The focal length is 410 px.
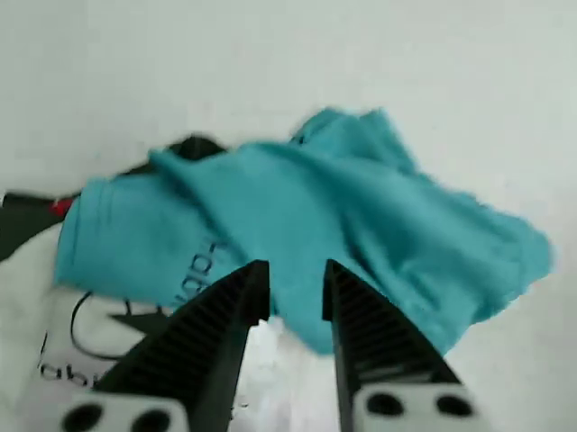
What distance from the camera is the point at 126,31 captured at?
0.411 m

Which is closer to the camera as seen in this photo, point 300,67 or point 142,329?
point 142,329

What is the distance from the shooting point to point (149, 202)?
0.919 feet

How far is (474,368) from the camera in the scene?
29.3 cm

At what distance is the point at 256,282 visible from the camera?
0.121m

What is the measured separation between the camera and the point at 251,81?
1.227 ft

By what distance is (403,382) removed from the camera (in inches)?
3.17

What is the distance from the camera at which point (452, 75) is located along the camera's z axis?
34.6 centimetres

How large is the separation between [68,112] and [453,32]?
0.363m

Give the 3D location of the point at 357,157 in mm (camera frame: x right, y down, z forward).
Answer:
(54, -47, 319)

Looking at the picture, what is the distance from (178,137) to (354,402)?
33.4cm

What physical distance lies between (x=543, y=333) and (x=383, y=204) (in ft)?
0.481

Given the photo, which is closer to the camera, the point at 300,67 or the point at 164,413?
the point at 164,413

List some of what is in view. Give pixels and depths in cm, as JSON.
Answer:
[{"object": "white shirt", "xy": [54, 342], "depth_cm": 25.9}]

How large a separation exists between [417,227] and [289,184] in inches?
3.84

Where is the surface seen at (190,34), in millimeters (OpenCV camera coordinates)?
(-95, -178, 398)

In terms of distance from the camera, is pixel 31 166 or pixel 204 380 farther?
pixel 31 166

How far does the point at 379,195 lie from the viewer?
0.938 ft
